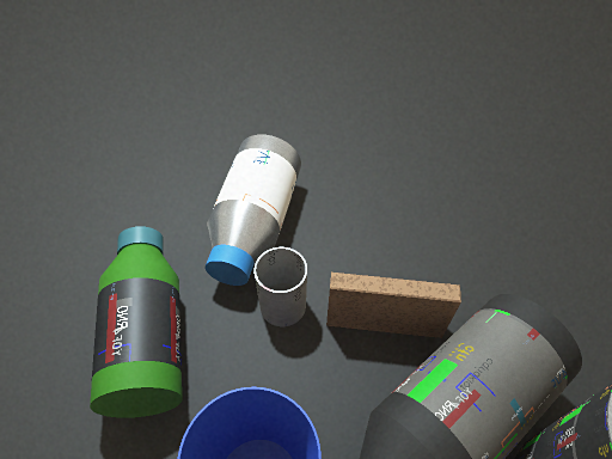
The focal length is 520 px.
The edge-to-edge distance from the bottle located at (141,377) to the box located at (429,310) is 3.7 inches.
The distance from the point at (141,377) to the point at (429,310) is 6.7 inches.
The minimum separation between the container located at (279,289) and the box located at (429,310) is 0.6 inches.
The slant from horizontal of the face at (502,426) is 39 deg.
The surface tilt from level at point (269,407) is 81 deg.
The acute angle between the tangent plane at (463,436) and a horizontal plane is 18 deg.
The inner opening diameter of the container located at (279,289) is 1.2 inches.
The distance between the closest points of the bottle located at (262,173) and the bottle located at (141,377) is 0.7 inches.
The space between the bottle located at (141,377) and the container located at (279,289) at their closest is 2.0 inches.
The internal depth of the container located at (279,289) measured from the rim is 1.7 inches.
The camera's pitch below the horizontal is 55 deg.
